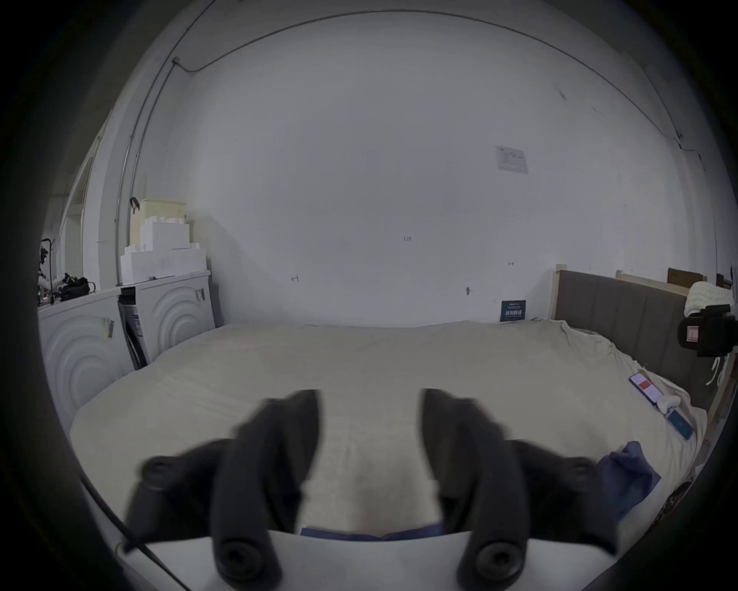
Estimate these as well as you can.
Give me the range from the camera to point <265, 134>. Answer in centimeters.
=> 106.5 centimeters
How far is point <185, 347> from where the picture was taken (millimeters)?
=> 761 millimeters
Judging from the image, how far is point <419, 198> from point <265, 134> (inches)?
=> 43.0 inches
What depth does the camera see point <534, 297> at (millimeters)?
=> 1089 millimeters
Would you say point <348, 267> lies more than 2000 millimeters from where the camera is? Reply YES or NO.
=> NO
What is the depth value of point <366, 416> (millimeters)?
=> 464 millimeters
